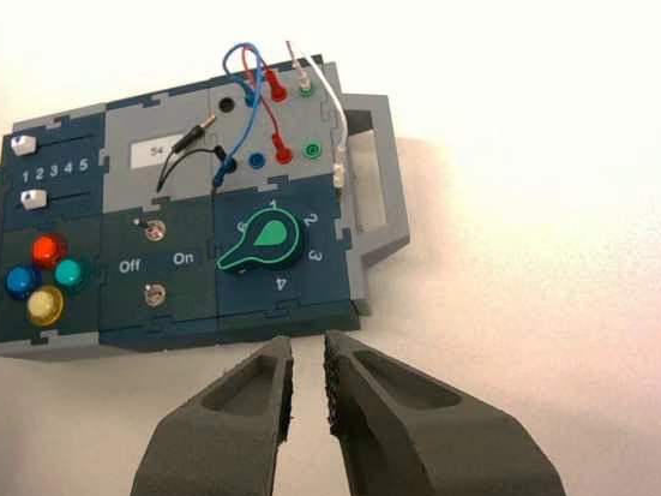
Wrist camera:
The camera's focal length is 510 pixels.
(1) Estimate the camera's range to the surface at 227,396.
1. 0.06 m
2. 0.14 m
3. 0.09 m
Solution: 3. 0.09 m
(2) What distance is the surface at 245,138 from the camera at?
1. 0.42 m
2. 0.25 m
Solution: 1. 0.42 m
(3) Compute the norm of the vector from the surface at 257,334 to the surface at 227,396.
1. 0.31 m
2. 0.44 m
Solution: 1. 0.31 m
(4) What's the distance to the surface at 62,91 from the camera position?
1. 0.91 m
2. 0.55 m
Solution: 2. 0.55 m
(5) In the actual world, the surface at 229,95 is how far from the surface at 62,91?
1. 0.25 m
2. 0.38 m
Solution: 1. 0.25 m
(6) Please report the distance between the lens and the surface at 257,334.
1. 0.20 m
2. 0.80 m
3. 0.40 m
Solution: 3. 0.40 m
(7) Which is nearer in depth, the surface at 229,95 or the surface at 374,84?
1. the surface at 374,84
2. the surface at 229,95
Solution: 2. the surface at 229,95
